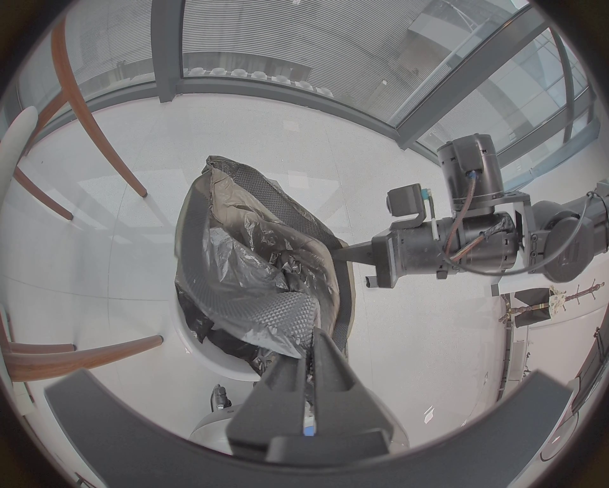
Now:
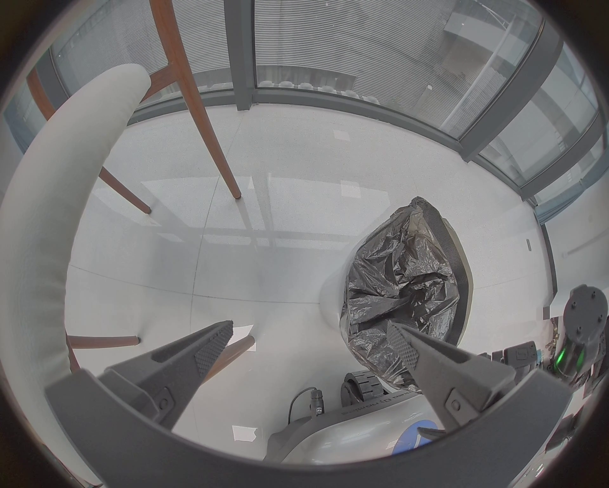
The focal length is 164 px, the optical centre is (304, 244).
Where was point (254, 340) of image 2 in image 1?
[162, 339]
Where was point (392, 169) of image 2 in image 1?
[314, 156]
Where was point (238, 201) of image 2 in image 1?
[146, 199]
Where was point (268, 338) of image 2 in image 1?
[176, 337]
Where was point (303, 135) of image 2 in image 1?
[220, 125]
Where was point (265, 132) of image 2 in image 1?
[183, 123]
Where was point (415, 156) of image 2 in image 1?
[344, 143]
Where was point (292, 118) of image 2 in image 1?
[214, 108]
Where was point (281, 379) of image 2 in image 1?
[195, 378]
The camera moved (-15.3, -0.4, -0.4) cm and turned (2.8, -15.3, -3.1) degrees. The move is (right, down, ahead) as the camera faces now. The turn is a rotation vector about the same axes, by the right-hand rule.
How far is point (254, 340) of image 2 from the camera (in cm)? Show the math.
Match in image 1: (162, 339)
Lens distortion: too large to triangulate
Estimated depth ≈ 37.6 cm
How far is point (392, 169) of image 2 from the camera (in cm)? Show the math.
Match in image 1: (314, 156)
Lens distortion: too large to triangulate
Estimated depth ≈ 62.1 cm
